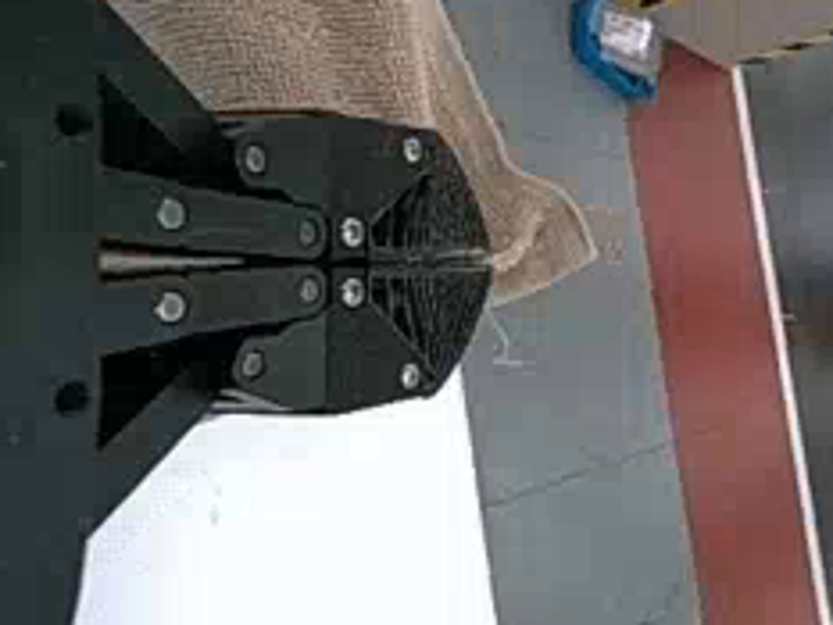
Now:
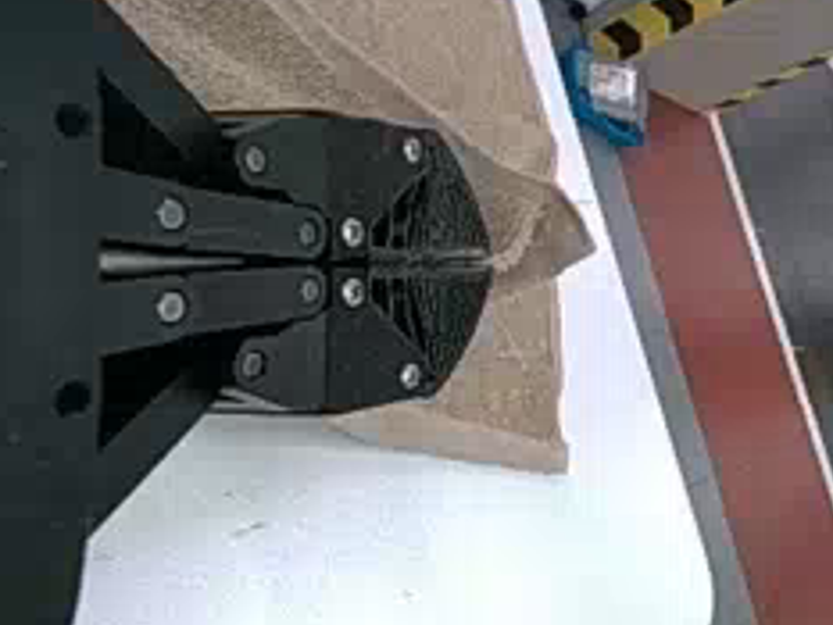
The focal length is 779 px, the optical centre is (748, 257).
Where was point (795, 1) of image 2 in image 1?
out of view
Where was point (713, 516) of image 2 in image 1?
[666, 476]
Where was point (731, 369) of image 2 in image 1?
[711, 332]
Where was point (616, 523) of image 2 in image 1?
[386, 602]
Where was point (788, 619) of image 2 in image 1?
[729, 581]
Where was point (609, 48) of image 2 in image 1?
out of view
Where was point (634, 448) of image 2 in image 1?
[430, 521]
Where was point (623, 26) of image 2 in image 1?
out of view
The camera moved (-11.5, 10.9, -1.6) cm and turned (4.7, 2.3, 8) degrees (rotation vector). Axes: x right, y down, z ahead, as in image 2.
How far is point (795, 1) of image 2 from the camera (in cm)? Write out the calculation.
Match in image 1: out of view, so can't triangulate
Depth ≈ 244.1 cm
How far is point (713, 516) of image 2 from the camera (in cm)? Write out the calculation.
Match in image 1: (666, 476)
Lens distortion: small
Corrected for the turn = (666, 476) rotated by (-4.7, -2.3, -8) degrees = (669, 560)
Disparity in x = 669 - 713 = -44 px
Pixels from centre = 669 - 748 = -79 px
Depth = (focal length · move right - pixels from centre · move ahead) / disparity = (779 · (-11.5) - (-79) · (-1.6)) / (-44) = (-8958.5 - 126.4) / (-44) = -9084.9 / (-44) = 206.5 cm
